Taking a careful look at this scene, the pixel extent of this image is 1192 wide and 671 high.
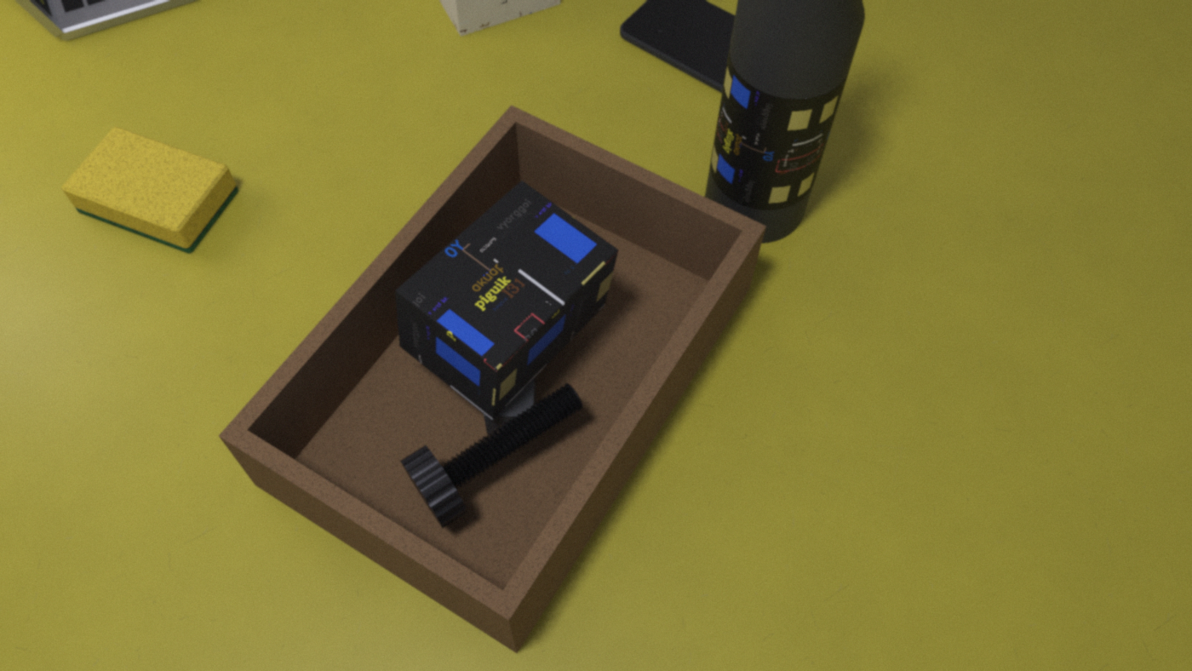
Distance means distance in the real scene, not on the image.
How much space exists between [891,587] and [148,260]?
557mm

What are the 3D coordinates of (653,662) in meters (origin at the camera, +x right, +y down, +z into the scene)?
(0.034, 0.191, 0.584)

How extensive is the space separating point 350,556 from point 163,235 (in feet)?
0.921

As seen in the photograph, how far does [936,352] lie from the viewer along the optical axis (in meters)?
0.692

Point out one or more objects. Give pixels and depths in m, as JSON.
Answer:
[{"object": "bolt", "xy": [484, 454], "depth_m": 0.603}]

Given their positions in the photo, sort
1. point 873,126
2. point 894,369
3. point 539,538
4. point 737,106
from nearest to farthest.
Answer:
point 539,538
point 737,106
point 894,369
point 873,126

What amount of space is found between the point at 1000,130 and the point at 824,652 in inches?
17.65

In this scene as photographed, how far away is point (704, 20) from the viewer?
2.770 ft

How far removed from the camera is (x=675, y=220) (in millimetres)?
682

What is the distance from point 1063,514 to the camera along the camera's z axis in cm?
63.3

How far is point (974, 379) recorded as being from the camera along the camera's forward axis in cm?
68.2

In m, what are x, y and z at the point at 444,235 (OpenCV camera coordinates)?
(-0.103, -0.068, 0.681)

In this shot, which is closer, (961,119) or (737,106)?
(737,106)

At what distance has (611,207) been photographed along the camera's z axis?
28.03 inches

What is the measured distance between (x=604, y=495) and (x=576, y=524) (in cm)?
3.7

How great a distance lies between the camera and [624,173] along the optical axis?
0.674 metres

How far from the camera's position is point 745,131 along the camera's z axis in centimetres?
64.7

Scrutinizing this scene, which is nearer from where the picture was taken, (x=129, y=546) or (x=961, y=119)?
(x=129, y=546)
